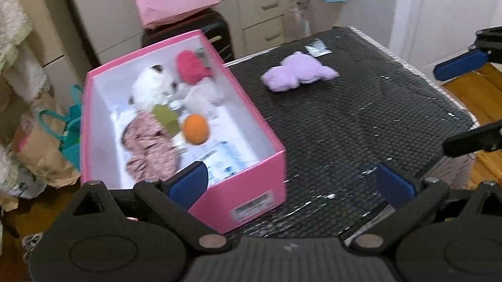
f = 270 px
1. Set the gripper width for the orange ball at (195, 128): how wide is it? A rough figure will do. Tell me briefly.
roughly 41 millimetres
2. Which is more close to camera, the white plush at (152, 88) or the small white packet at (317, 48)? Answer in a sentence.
The closer one is the white plush.
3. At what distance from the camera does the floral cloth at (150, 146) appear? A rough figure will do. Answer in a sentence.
I'd estimate 309 millimetres.
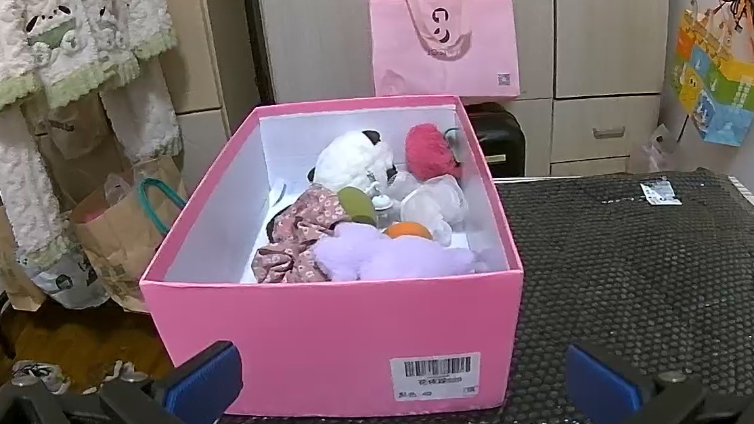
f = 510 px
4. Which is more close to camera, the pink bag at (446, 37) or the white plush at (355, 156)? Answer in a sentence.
The closer one is the white plush.
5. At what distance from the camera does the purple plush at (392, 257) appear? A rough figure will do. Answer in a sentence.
I'd estimate 349 millimetres.
